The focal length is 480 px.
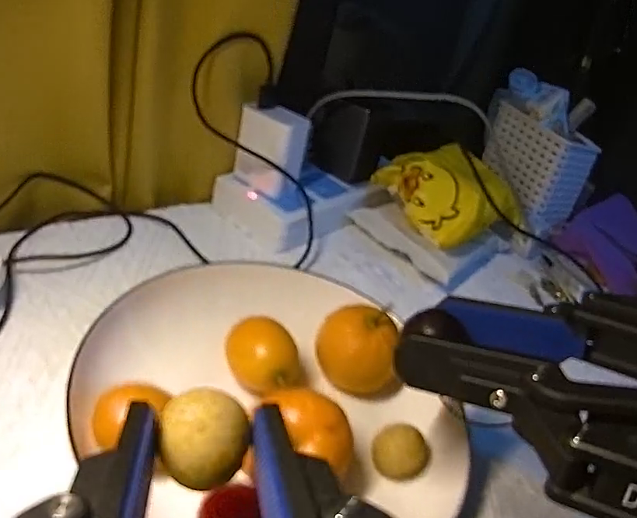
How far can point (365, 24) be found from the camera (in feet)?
1.458

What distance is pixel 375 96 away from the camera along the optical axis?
1.089 feet

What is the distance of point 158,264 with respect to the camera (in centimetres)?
28.5

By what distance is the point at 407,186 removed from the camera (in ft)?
1.183

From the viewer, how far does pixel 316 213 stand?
13.38 inches

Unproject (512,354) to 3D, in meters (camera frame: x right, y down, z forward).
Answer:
(0.059, 0.026, 0.132)

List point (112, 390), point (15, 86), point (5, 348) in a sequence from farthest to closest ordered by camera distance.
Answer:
point (15, 86) → point (5, 348) → point (112, 390)

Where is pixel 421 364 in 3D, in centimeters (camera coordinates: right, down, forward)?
(3.4, 3.2, 14.7)

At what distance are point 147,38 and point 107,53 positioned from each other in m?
0.028

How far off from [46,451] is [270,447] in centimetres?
12.3

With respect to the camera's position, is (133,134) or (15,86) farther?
(133,134)

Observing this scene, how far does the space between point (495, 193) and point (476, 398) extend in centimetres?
28.8

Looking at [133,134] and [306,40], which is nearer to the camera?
[133,134]

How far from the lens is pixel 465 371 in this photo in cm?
13.7

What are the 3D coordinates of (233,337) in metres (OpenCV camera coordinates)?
(-0.037, 0.035, 0.207)

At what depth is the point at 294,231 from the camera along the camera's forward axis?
1.070 feet

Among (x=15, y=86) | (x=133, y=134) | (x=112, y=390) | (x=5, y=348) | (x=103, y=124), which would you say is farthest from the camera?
(x=133, y=134)

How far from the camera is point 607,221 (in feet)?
1.573

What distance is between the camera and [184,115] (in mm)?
300

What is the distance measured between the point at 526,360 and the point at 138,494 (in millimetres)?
108

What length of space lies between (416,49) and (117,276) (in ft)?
1.404

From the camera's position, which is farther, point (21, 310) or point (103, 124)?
point (103, 124)

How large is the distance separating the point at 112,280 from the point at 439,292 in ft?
0.742
